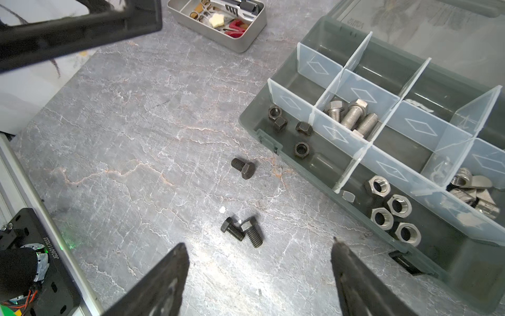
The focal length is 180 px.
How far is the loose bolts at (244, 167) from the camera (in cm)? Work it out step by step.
Real size ≈ 3.5 cm
Edges: (236, 158), (252, 175)
Size in pixels = √((252 - 236)² + (175 - 158)²) = 23 px
Depth = focal length × real size / size in pixels = 180 × 3.5 / 23 = 27.4 cm
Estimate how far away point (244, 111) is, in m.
0.24
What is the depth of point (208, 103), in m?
0.32
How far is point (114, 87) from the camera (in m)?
0.37
